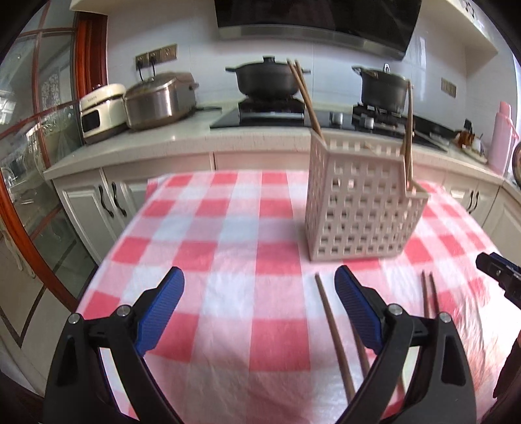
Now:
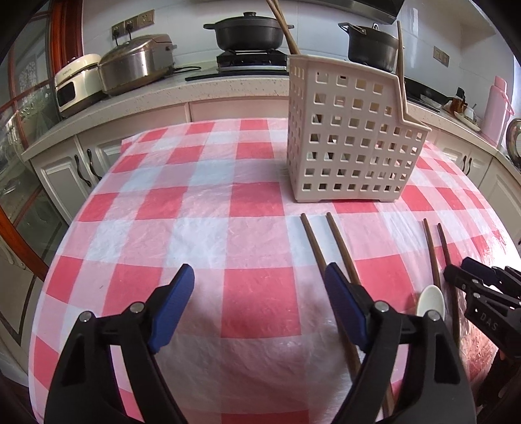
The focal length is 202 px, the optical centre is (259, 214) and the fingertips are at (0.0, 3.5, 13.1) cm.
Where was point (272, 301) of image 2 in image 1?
[289, 345]
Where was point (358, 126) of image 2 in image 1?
[367, 201]
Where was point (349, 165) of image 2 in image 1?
[358, 232]
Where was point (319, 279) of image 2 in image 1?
[327, 328]
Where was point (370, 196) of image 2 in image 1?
[375, 254]
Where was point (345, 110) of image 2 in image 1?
[357, 189]
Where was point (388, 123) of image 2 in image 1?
[393, 196]
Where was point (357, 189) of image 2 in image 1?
[364, 251]
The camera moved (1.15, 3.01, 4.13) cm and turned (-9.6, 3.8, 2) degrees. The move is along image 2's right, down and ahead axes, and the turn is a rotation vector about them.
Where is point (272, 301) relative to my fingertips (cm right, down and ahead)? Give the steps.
In image 1: (289, 345)
Lens distortion: too large to triangulate
Estimated depth ~ 14.2 cm
Right of the camera ~ 0.9 cm
Down from the camera ~ 6.5 cm
Offset = (right, down, depth) - fingertips = (0.9, 6.5, 14.2) - (0.0, 3.5, 13.1) = (0.9, 3.0, 1.1) cm
Between the fingers? no
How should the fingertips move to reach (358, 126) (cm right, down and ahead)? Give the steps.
In image 1: (367, 201)
Lens distortion: too large to triangulate
Estimated depth ~ 15.0 cm
Right of the camera ~ 8.7 cm
Down from the camera ~ -7.8 cm
Offset = (right, down, depth) - fingertips = (8.7, -7.8, 15.0) - (0.0, 3.5, 13.1) = (8.7, -11.3, 1.9) cm
Between the fingers? no
